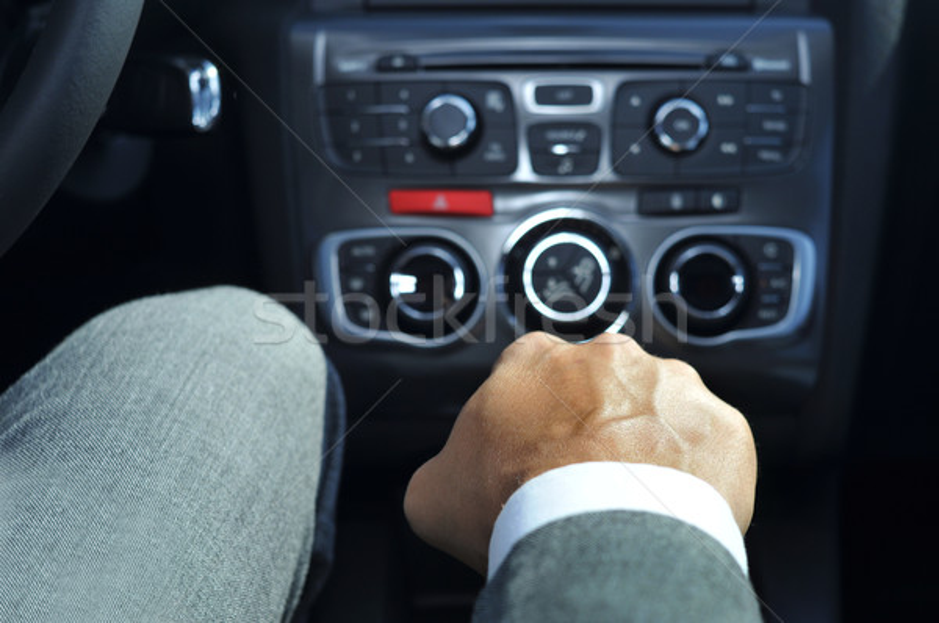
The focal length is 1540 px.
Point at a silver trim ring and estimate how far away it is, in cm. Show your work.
Pixel: (590, 251)
Edge pixels: (554, 235), (579, 320)
Span in pixels = sqrt((579 - 554)^2 + (320 - 235)^2) = 89 px
Real span: about 4.1 cm
Depth = focal length * real span / span in pixels = 1540 * 4.1 / 89 = 70.9 cm
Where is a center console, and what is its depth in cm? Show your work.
Pixel: (565, 191)
Edge pixels: (298, 177), (828, 205)
Span in pixels = sqrt((828 - 298)^2 + (205 - 177)^2) = 531 px
Real span: about 24.8 cm
Depth = focal length * real span / span in pixels = 1540 * 24.8 / 531 = 71.9 cm
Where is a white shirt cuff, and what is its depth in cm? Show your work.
Pixel: (614, 496)
Edge pixels: (501, 512), (726, 503)
Span in pixels = sqrt((726 - 501)^2 + (512 - 503)^2) = 225 px
Real span: about 7.5 cm
Depth = focal length * real span / span in pixels = 1540 * 7.5 / 225 = 51.3 cm
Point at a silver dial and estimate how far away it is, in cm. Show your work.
Pixel: (448, 122)
Edge pixels: (446, 151), (451, 94)
Span in pixels = sqrt((451 - 446)^2 + (151 - 94)^2) = 57 px
Real span: about 2.6 cm
Depth = focal length * real span / span in pixels = 1540 * 2.6 / 57 = 70.2 cm
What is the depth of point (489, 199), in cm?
72.2
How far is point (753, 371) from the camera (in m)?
0.74
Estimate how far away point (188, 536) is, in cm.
57.2
